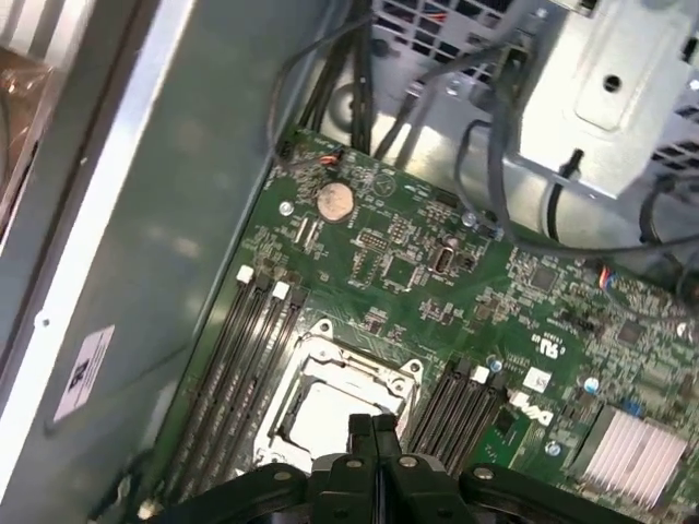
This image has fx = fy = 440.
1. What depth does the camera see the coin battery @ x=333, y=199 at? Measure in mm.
233 millimeters
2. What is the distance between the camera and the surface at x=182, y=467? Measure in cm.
25.3 centimeters
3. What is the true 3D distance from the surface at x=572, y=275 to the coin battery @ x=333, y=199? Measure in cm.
13.9 centimeters
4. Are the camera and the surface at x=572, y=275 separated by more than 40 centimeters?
no
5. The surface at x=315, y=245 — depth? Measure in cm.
24.1 centimeters
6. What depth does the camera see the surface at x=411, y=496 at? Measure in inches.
3.7 inches
